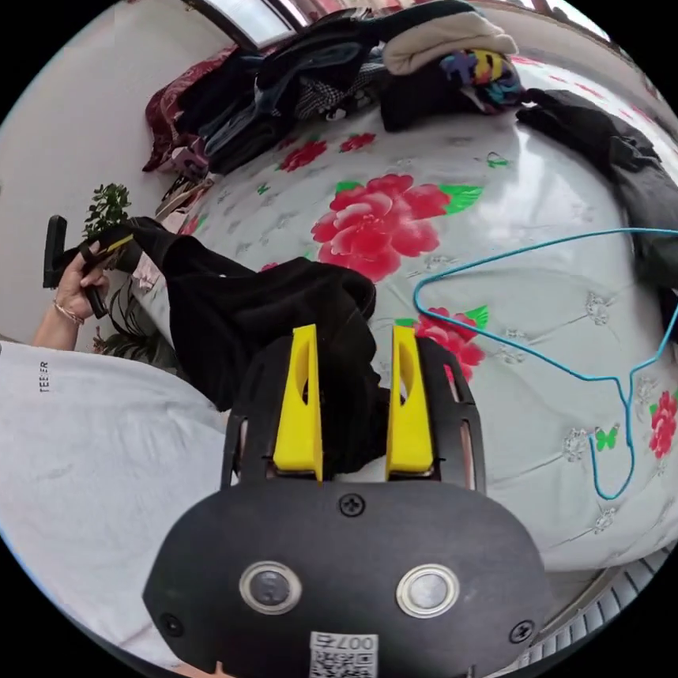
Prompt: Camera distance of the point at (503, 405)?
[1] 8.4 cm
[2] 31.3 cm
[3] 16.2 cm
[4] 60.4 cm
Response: [3]

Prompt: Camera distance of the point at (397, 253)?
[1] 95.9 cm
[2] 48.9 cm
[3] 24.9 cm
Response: [3]

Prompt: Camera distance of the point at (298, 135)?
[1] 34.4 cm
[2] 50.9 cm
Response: [2]

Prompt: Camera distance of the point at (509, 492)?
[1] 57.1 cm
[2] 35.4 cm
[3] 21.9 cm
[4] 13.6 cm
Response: [4]

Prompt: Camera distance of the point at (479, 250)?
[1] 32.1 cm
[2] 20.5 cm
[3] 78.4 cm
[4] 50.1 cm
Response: [2]

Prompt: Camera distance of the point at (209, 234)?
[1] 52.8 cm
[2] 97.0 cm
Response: [1]

